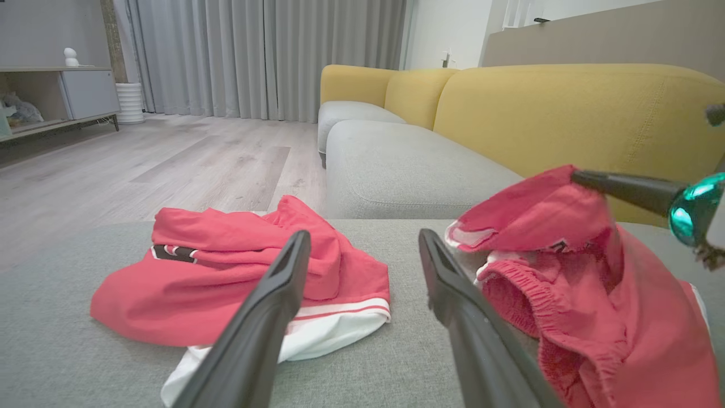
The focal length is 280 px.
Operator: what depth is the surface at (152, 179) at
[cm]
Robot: 139.4 centimetres
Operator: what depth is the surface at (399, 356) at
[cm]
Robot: 19.8 centimetres
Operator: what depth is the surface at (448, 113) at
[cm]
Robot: 141.9 centimetres
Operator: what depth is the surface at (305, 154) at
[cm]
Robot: 206.6 centimetres
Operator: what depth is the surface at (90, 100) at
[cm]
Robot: 189.9 centimetres
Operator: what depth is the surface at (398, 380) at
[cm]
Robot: 18.3 centimetres
